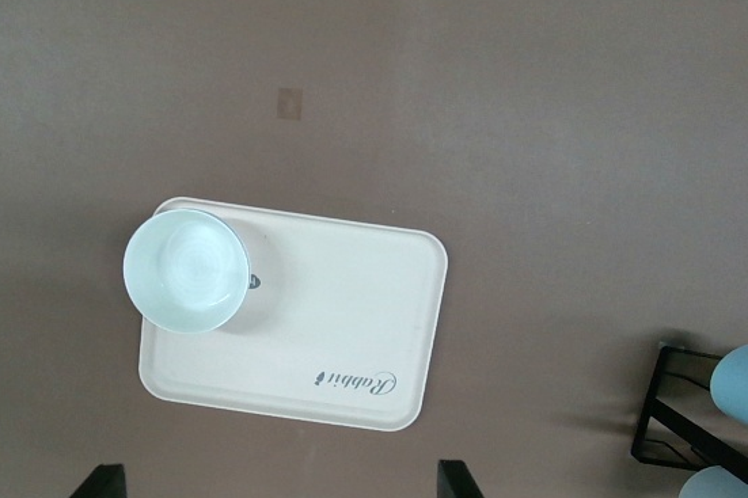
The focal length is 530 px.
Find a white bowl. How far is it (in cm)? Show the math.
Location: (185, 259)
Edge pixels: (124, 271), (249, 271)
Span in pixels = 249 - 124 = 125 px
Real span ≈ 11.8 cm
Distance from the camera = focal length · real span / span in pixels = 530 · 11.8 / 125 = 50.0 cm
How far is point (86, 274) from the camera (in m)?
0.561
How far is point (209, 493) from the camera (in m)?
0.602
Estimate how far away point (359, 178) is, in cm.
53.7
